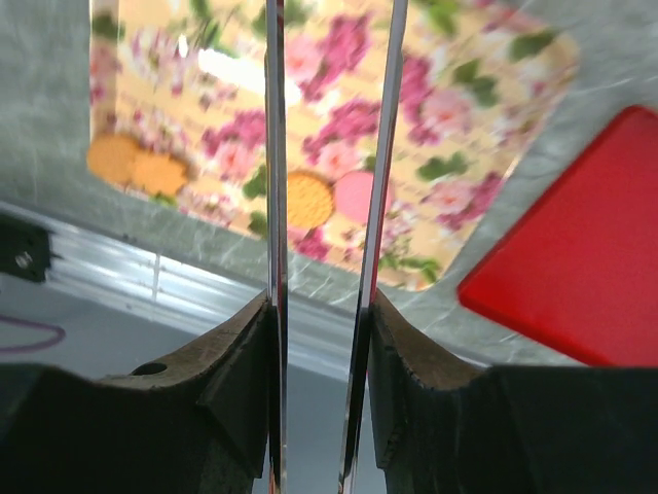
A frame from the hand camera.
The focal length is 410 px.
1. Check whether the end effector's approach axis comes within 1.8 inches of the tray at (177, 69). Answer in JSON.
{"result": false}
2. whats the distance gripper tips -> the golden embossed cookie at (158, 174)
Measure in inches. Answer in JSON.
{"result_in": 8.6}
3. How far away along the pointing direction is the tray at (177, 69) from the gripper fingertips? Measure in inches. Answer in JSON.
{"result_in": 7.4}
